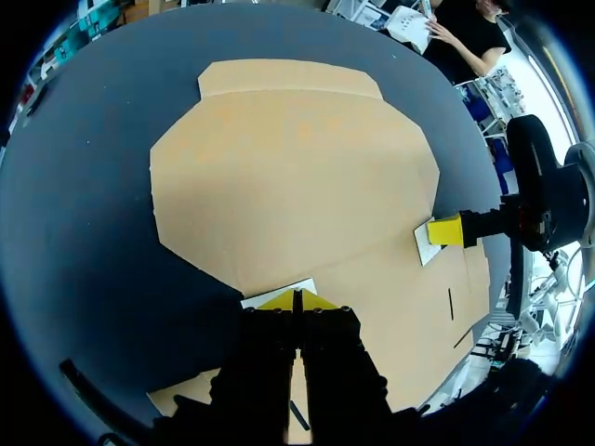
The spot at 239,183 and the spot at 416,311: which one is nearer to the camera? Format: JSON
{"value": "spot at 239,183"}
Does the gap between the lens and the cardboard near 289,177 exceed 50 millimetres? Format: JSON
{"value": true}
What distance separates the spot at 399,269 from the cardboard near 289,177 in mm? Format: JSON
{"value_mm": 107}
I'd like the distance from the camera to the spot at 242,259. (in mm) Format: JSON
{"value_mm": 101}
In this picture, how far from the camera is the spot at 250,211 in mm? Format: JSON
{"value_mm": 107}
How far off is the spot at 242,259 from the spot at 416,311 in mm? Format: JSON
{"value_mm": 150}
